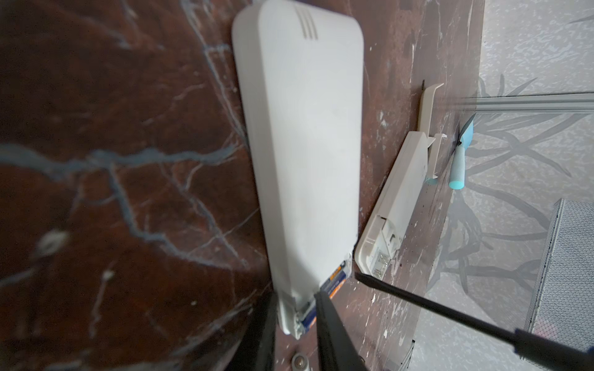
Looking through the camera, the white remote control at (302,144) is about 7.1 centimetres away.
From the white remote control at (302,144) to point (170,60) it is 4.2 centimetres.
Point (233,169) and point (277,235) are 2.9 centimetres apart.
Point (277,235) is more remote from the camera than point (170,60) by 2.9 centimetres.
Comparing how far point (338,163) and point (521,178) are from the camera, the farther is point (521,178).
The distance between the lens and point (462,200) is 64.9 centimetres.
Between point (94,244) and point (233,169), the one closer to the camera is point (94,244).
